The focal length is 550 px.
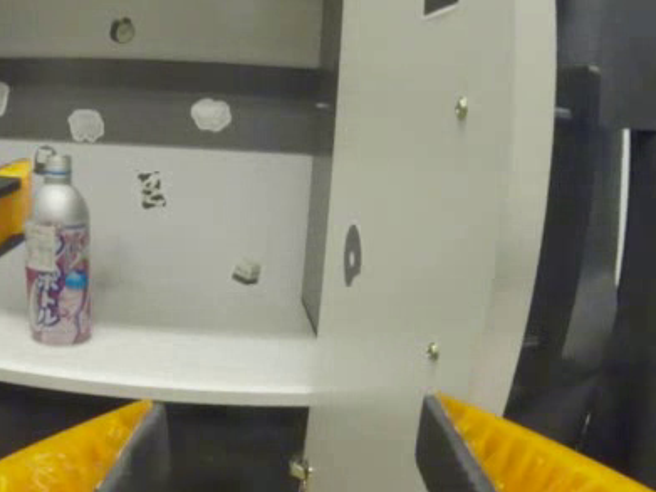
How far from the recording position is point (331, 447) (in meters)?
0.370

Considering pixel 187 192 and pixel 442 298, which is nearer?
pixel 442 298

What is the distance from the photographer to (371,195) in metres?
0.302

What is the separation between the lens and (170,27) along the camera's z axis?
0.603m

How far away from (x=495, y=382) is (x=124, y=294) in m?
0.596

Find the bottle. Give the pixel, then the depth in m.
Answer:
[57, 252], 0.444 m

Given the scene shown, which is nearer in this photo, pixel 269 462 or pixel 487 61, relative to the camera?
pixel 487 61

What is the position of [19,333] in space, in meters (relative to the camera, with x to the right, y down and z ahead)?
(-0.304, 0.106, 0.468)

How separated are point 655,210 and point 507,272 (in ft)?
3.169

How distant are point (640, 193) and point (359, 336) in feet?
3.009

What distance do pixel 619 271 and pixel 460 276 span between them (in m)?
1.058

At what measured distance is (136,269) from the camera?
0.664 metres

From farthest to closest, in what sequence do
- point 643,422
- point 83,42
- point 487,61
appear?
point 643,422 > point 83,42 > point 487,61

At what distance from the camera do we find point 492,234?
0.520 feet

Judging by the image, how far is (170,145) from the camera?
63.8 centimetres

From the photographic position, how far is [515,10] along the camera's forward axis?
0.452 ft

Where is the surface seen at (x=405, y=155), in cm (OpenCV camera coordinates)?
(3.6, -4.7, 24.2)

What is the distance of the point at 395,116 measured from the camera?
0.260 metres
